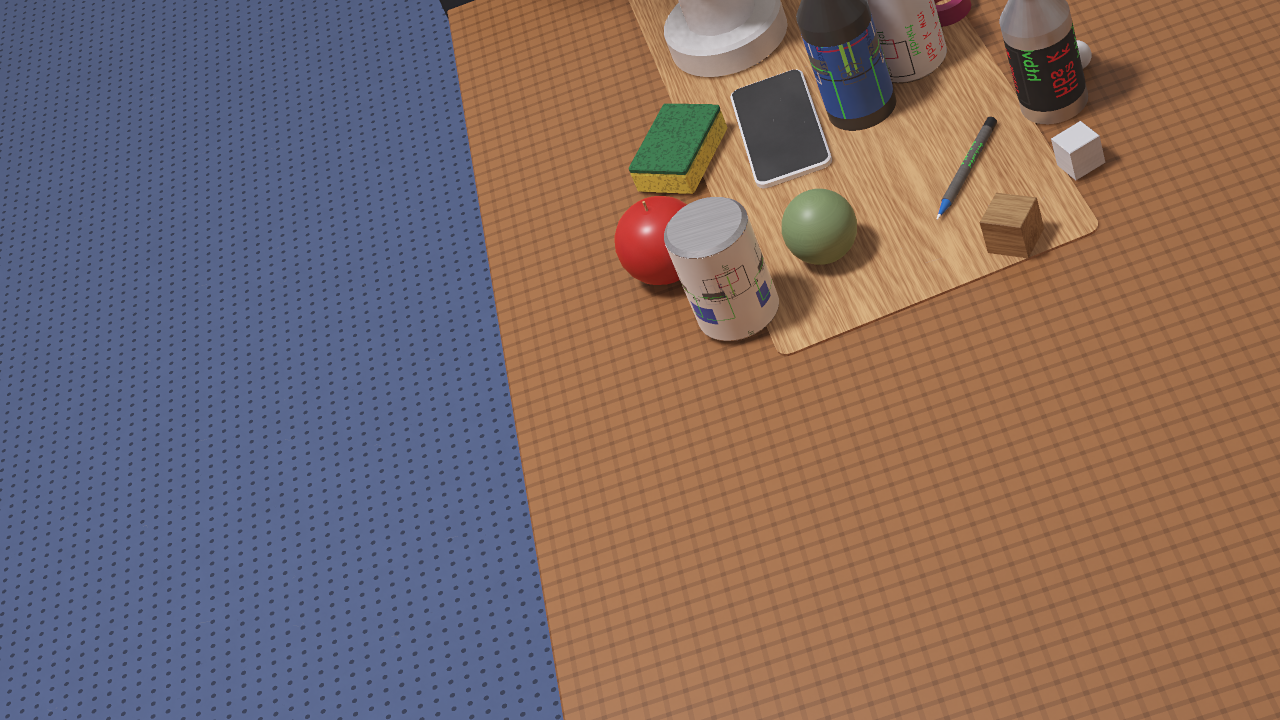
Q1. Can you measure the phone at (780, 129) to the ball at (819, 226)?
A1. Straight line: 0.21 m.

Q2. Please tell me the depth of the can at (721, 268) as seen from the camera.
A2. Looks like 1.80 m.

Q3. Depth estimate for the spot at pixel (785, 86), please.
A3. Looks like 2.07 m.

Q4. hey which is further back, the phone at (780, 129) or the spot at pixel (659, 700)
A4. That would be the phone at (780, 129).

